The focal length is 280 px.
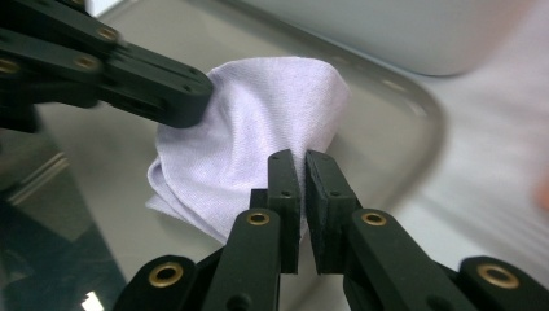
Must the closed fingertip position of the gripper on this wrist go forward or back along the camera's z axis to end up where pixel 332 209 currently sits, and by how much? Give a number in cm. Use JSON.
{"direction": "back", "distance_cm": 4.2}

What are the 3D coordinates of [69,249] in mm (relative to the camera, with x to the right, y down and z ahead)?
(-111, 51, 152)

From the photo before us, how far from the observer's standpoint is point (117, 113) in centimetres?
20.1

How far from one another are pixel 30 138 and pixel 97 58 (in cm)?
14.6

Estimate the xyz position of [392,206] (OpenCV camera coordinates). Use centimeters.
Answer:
(5.4, 2.3, 12.6)

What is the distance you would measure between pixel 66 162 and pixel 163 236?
9.9 centimetres

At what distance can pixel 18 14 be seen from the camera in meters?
0.11

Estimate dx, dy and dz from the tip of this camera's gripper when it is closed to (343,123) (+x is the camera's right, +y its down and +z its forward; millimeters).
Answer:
(29, -24, 42)

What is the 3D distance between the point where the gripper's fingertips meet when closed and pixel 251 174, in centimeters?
1.9

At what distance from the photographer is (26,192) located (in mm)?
180

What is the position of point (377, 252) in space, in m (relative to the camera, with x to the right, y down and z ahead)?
(0.021, 0.019, 0.056)

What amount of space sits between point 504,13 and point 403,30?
0.04 meters

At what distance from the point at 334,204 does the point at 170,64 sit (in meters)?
0.09

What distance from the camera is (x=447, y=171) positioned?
0.13 meters

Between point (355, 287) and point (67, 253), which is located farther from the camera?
point (67, 253)

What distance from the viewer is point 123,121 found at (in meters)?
0.20

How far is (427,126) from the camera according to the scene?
141 mm

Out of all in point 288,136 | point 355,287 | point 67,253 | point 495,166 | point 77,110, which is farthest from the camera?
point 77,110

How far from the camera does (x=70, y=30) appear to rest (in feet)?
0.36

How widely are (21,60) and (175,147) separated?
57 millimetres

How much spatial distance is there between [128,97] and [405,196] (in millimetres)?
126

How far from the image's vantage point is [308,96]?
9.3 cm

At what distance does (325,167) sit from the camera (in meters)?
0.09

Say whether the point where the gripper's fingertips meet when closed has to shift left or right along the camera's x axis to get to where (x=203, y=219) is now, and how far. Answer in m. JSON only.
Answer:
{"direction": "left", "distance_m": 0.033}

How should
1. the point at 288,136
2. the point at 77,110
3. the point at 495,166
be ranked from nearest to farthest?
the point at 288,136, the point at 495,166, the point at 77,110

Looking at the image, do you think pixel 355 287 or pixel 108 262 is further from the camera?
pixel 108 262

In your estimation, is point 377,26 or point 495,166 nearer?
point 495,166
